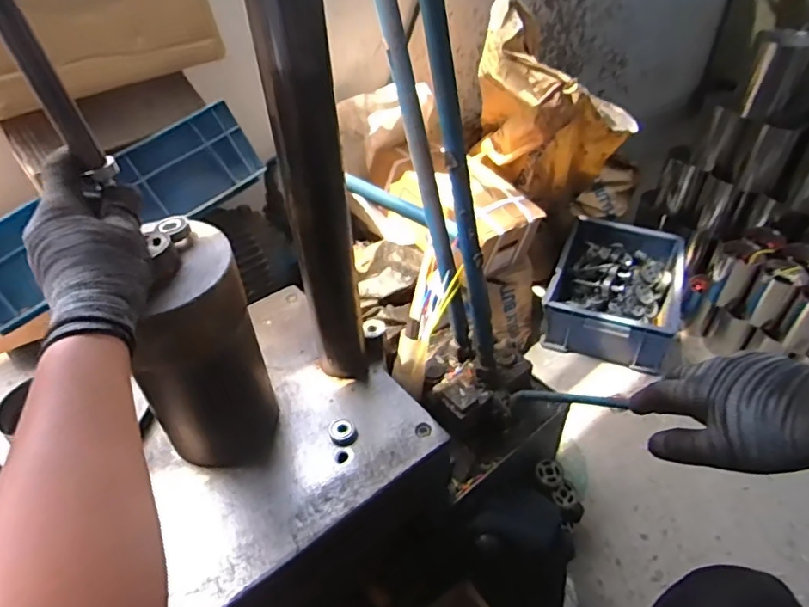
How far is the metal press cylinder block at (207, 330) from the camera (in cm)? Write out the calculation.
Endpoints: (188, 222), (257, 460)
Actual size ≈ 27.3 cm
Apparent size = sqrt((257 - 188)^2 + (460 - 222)^2) = 248 px
Focal length ≈ 540 px
Depth = focal length * actual size / apparent size = 540 * 27.3 / 248 = 59.4 cm
